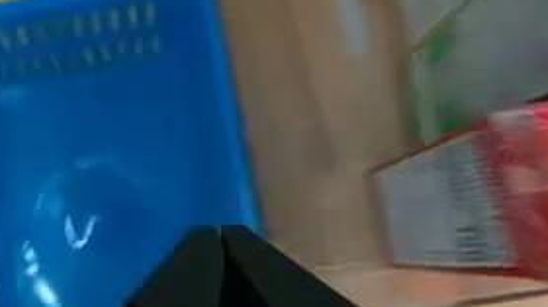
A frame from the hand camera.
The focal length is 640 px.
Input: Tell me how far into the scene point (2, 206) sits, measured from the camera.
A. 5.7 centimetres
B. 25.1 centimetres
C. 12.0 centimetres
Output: B
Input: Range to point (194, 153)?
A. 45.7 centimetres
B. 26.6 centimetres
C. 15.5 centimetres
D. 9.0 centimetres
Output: B
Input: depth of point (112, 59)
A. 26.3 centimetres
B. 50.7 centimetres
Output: A
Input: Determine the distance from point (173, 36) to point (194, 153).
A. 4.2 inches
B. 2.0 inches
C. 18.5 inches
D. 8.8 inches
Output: B
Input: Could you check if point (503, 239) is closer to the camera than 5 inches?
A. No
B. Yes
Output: A
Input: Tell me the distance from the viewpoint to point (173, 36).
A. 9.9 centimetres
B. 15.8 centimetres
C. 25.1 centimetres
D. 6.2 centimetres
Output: C
